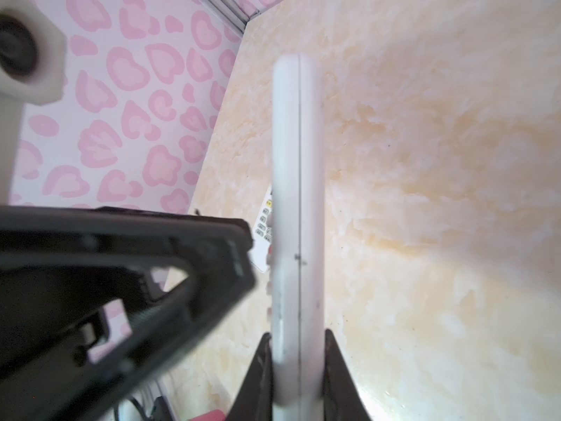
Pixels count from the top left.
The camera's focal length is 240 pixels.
Estimate the distance between the camera and pixel (383, 78). Measure in cm. No need to be exact. Number only. Answer: 25
how far between pixel (432, 282) and pixel (542, 364)
Measure in cm. No need to be exact. Number only. Answer: 7
Where along the depth axis is pixel (504, 118), counting from the camera in cm? No need to be exact. Number only. Answer: 17
Which is closer to the camera if you compare pixel (542, 364) and pixel (432, 282)? Answer: pixel (542, 364)
please estimate depth for pixel (365, 286)
Measure in cm. No need to be exact. Number only. Answer: 22
